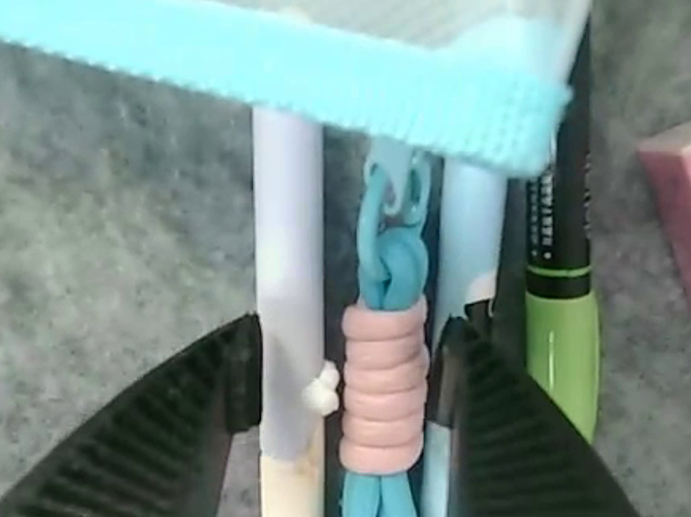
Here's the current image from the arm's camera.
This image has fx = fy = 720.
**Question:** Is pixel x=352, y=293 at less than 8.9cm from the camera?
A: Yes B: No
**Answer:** B: No

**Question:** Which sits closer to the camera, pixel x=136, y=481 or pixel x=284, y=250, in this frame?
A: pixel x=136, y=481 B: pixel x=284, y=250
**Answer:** A: pixel x=136, y=481

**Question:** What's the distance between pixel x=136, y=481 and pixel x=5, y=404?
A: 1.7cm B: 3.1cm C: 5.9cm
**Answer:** C: 5.9cm

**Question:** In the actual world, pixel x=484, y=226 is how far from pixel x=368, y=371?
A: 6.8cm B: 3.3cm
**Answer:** B: 3.3cm

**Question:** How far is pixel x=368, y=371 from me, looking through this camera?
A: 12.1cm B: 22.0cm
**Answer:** A: 12.1cm

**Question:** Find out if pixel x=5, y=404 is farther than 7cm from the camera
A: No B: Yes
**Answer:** B: Yes

